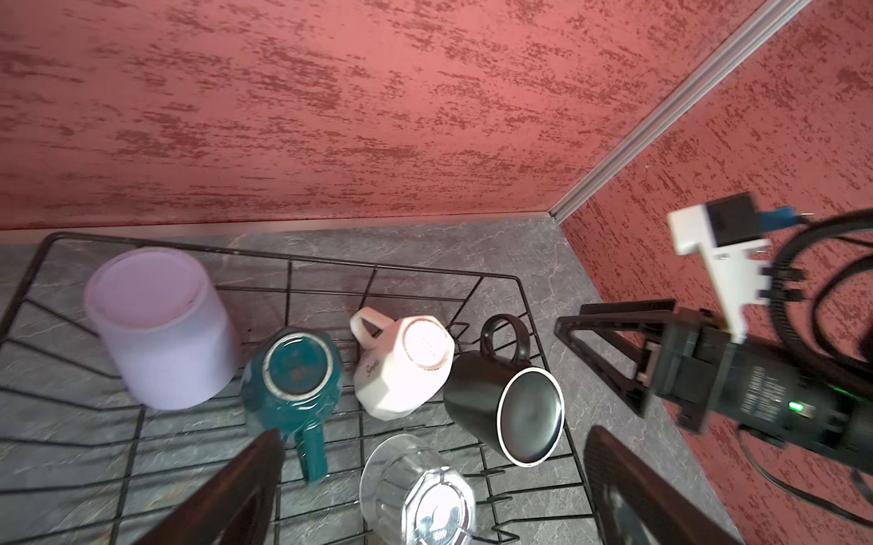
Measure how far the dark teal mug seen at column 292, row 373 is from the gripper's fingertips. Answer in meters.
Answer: Something like 0.165 meters.
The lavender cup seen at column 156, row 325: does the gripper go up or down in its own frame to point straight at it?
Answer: Go down.
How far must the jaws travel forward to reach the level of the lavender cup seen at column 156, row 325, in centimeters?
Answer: 9.7 centimeters more.
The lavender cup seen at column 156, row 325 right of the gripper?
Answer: no
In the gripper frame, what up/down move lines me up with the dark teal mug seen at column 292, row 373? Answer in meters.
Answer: The gripper should go 0.074 meters down.
